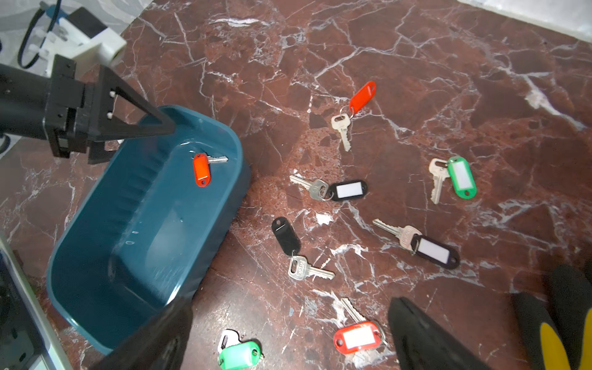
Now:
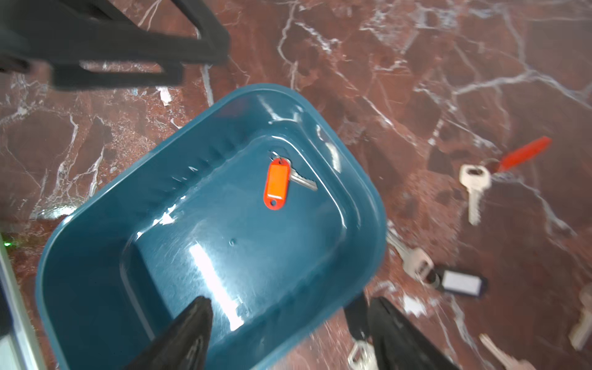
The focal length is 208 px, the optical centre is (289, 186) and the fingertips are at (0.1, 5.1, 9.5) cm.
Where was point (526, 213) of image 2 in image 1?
[380, 131]
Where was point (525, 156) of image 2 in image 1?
[367, 98]
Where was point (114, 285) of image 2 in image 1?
[110, 288]
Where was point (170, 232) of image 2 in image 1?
[139, 237]
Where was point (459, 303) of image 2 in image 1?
[353, 204]
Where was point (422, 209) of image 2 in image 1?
[313, 154]
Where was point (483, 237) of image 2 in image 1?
[357, 156]
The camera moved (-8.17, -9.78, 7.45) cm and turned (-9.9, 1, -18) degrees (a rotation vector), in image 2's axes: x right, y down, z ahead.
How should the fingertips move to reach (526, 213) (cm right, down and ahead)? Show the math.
In image 1: (380, 131)
Lens distortion: small
With the camera's turn undone = (380, 131) rotated by (9.9, -1, 18) degrees = (399, 124)
Shift in x = 399 − 526 = -127 px
Pixels from centre = 399 − 289 = 110 px
Depth = (focal length × move right − pixels from centre × move ahead) / shift = (208 × (-8.17) − 110 × 7.45) / (-127) = (-1699.36 − 819.5) / (-127) = -2518.86 / (-127) = 19.8 cm
Right of the camera ≈ 22.7 cm
Down from the camera ≈ 2.4 cm
Offset = (right, down, depth) − fingertips = (22.7, 2.4, 19.8) − (0.1, 5.1, 9.5) = (22.6, -2.7, 10.3) cm
Between the fingers? no
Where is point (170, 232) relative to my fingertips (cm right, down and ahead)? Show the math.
In image 1: (139, 237)
Lens distortion: small
With the camera's turn undone = (139, 237) rotated by (9.9, -1, 18) degrees = (132, 152)
Shift in y = 152 − 232 = -80 px
Pixels from centre = 152 − 186 = -34 px
Depth = (focal length × move down − pixels from centre × move ahead) / shift = (208 × (-9.78) − (-34) × 7.45) / (-80) = (-2034.24 − (-253.3)) / (-80) = -1780.94 / (-80) = 22.3 cm
Right of the camera ≈ -12.8 cm
Down from the camera ≈ 4.5 cm
Offset = (right, down, depth) − fingertips = (-12.8, 4.5, 22.3) − (0.1, 5.1, 9.5) = (-12.9, -0.6, 12.8) cm
Between the fingers? no
